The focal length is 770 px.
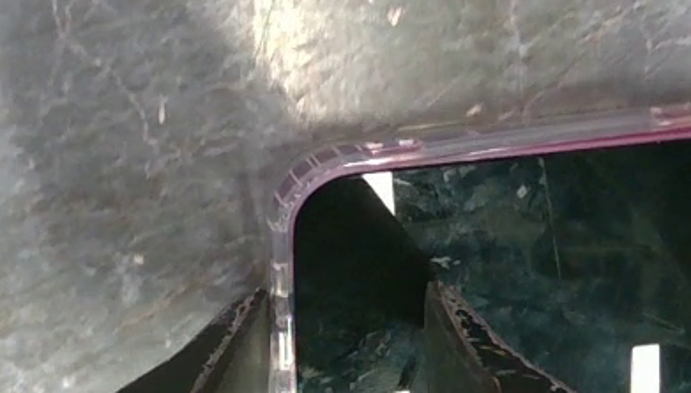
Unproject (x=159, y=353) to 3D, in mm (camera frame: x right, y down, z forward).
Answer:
(-36, 30, 148)

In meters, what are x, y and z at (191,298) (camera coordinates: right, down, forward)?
(-0.029, 0.019, 0.146)

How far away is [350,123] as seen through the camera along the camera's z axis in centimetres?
14.3

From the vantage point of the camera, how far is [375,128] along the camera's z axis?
0.477ft

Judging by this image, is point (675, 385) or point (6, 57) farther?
point (675, 385)

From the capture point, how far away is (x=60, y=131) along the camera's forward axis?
126mm

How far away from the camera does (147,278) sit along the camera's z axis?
0.141 metres

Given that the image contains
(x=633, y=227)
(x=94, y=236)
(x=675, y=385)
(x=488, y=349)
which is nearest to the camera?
(x=488, y=349)

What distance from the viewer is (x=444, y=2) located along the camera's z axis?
140 millimetres

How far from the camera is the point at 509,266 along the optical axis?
0.520ft

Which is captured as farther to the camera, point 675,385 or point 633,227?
point 675,385

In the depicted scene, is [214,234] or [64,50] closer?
[64,50]

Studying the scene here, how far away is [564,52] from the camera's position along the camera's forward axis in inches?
6.03

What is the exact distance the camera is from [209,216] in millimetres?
140

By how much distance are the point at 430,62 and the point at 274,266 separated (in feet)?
0.158

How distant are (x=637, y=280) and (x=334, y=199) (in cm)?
7.6

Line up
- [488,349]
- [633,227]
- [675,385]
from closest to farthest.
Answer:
[488,349]
[633,227]
[675,385]

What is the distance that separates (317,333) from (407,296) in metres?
0.020

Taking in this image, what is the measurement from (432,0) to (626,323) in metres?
0.089

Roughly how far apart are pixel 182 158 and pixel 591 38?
8.4 centimetres

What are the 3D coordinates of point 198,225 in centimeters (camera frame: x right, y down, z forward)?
(-2.7, 0.5, 14.0)

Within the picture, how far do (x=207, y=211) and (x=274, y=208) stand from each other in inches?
0.50

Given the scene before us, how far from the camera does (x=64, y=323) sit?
0.456ft
